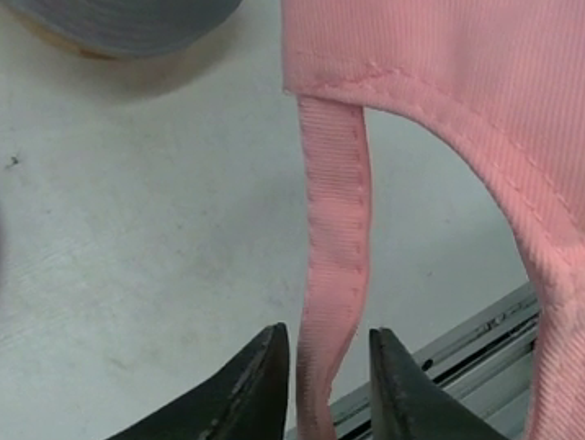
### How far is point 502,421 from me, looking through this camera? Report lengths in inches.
The camera is 23.2 inches from point 502,421.

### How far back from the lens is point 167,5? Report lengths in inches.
18.1 inches, roughly.

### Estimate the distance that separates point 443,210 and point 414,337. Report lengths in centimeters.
I'd say 12.9 centimeters.

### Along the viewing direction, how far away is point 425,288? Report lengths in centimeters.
Depth: 59.5 centimeters.

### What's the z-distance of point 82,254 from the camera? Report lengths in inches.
Around 20.1 inches.

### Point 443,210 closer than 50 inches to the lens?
Yes

